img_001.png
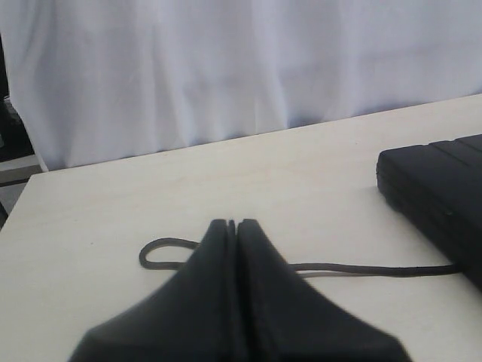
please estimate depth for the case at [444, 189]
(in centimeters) Depth: 38.2 cm.
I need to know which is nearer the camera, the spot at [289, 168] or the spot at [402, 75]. Looks like the spot at [289, 168].
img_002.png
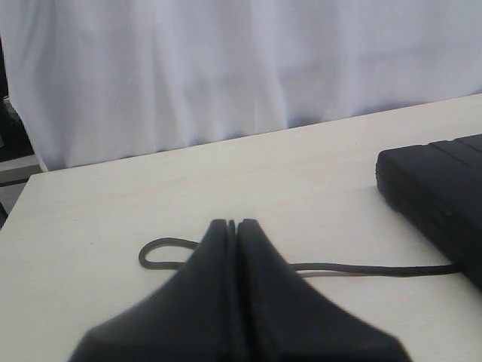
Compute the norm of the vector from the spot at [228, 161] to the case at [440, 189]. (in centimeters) About 33.5 cm apart.
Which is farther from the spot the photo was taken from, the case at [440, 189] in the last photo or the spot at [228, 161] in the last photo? The spot at [228, 161] in the last photo is deeper.
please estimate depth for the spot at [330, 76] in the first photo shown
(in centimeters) Roughly 69.3 cm.
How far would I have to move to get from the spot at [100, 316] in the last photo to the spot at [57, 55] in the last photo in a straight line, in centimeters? I get 39.4 cm.
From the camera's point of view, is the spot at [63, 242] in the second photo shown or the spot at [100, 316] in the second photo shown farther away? I'd go with the spot at [63, 242] in the second photo shown.
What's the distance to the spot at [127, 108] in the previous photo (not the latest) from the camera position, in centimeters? Its depth is about 62.6 cm.
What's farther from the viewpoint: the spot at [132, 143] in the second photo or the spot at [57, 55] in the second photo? The spot at [132, 143] in the second photo sits farther back.
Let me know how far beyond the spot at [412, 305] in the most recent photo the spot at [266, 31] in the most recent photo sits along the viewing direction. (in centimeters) Something like 28.7 cm.
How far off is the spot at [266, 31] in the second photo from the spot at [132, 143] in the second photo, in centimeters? Looks like 30.4 cm.
